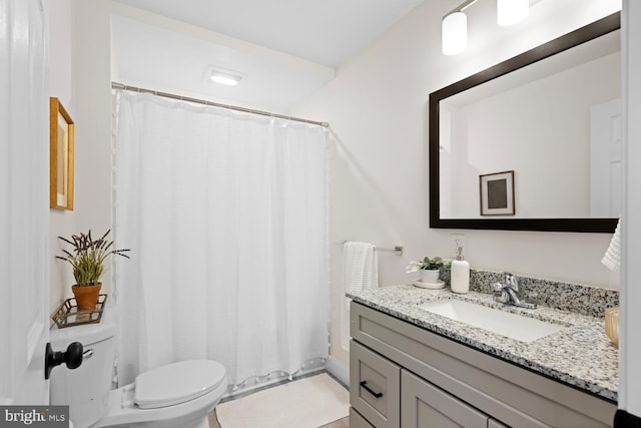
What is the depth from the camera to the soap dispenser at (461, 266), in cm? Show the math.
Edge pixels: (459, 245), (458, 293)
Actual size parallel to the image plane ≈ 22.1 cm
Size in the image = sqrt((459 - 458)^2 + (293 - 245)^2) = 48 px
Focal length ≈ 310 px
Depth = focal length * actual size / size in the image = 310 * 22.1 / 48 = 142.7 cm
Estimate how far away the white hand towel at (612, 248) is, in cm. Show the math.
Edge pixels: (618, 219), (617, 271)
Actual size parallel to the image plane ≈ 15.0 cm
Size in the image = sqrt((618 - 617)^2 + (271 - 219)^2) = 52 px
Depth = focal length * actual size / size in the image = 310 * 15.0 / 52 = 89.4 cm
